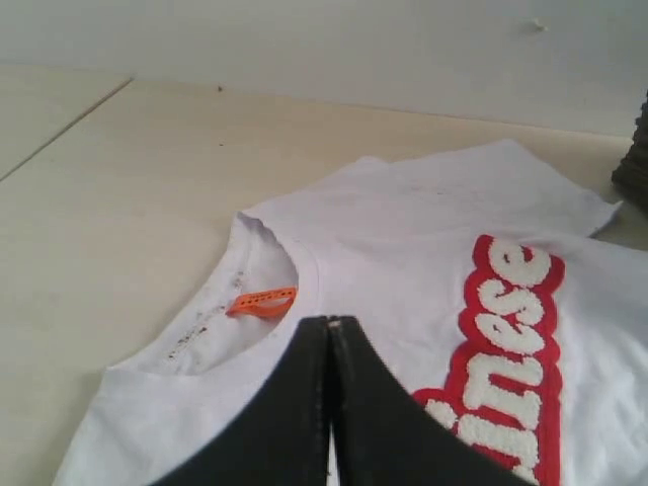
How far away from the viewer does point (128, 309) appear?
35.4cm

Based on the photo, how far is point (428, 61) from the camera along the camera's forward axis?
2.068ft

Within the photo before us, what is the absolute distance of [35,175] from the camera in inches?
19.31

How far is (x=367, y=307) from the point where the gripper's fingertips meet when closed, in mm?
247

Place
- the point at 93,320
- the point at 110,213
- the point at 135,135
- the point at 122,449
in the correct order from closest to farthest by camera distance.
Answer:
the point at 122,449
the point at 93,320
the point at 110,213
the point at 135,135

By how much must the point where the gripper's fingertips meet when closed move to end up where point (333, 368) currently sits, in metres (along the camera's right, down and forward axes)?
(0.000, -0.004, -0.025)

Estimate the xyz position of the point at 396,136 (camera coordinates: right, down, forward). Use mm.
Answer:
(91, -104, 615)

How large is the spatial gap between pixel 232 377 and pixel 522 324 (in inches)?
8.08

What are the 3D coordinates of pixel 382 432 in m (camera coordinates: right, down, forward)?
(0.008, 0.030, 0.070)

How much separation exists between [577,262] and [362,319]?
195 mm

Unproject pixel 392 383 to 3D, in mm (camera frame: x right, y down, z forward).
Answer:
(12, 28, 86)

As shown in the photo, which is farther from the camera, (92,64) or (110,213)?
(92,64)

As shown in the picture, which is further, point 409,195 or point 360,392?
point 409,195

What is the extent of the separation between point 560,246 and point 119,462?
366mm

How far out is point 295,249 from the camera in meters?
0.410

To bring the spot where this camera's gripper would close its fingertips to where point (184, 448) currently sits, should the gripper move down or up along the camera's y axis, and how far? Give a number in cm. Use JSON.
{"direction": "down", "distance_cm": 8.7}

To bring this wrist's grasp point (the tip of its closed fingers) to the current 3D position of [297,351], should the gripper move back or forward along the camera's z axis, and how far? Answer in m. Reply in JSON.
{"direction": "back", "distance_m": 0.023}

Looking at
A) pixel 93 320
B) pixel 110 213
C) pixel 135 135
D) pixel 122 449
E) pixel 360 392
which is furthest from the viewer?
pixel 135 135

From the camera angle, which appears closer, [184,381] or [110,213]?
[184,381]

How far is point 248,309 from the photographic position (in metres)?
0.349

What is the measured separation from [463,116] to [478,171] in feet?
0.484

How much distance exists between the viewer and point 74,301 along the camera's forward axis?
35.8 cm

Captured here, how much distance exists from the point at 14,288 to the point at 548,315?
1.272ft

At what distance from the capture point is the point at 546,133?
647mm

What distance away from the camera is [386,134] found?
61.9 cm

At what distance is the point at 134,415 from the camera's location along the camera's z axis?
0.283m

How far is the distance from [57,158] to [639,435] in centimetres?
54.6
